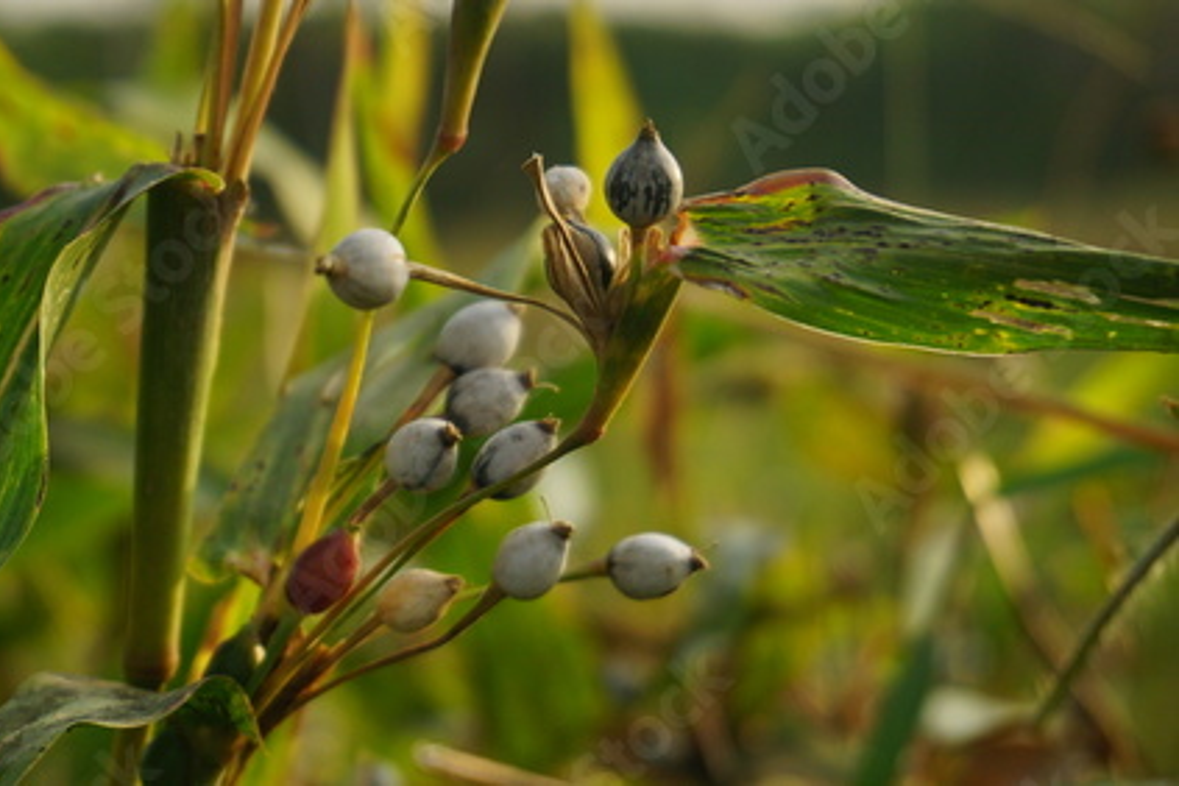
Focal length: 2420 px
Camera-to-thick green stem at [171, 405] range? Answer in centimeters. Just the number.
25.5
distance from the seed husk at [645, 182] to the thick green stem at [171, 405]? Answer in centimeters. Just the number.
5.7
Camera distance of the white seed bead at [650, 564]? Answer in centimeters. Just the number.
24.9
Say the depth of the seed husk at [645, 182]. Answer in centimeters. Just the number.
23.7
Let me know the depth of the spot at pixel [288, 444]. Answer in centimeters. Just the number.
28.7
